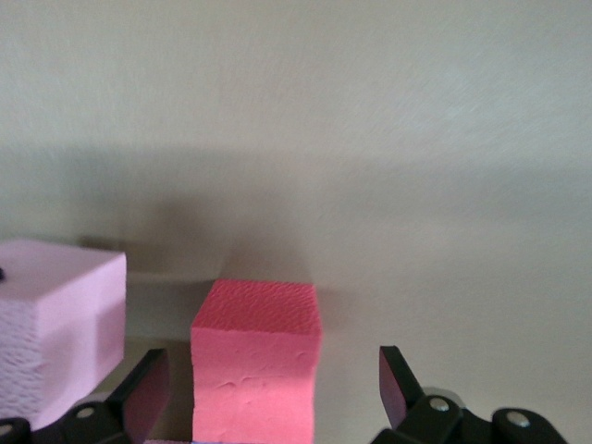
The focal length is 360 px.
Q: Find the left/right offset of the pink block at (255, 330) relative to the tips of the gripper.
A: left: 0.8 cm
